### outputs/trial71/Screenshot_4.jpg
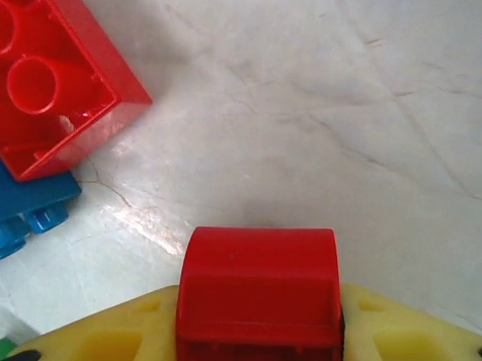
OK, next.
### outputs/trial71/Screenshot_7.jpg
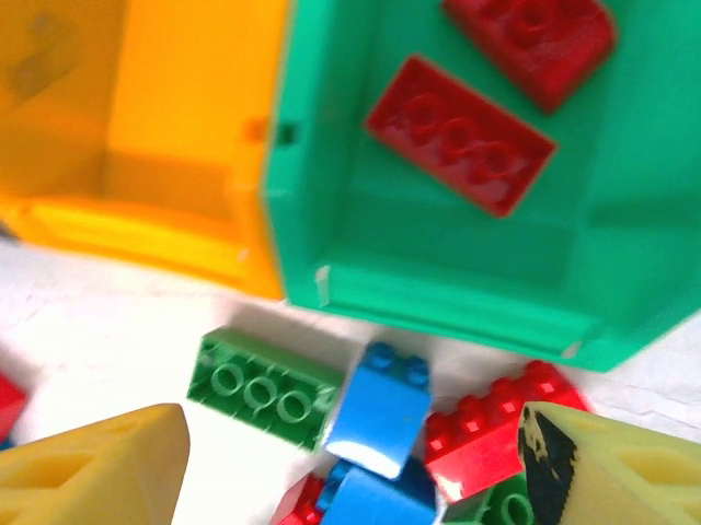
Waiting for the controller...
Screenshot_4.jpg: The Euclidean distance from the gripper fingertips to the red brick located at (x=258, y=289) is 20 mm.
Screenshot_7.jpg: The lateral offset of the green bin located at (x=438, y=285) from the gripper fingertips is 30 mm to the right.
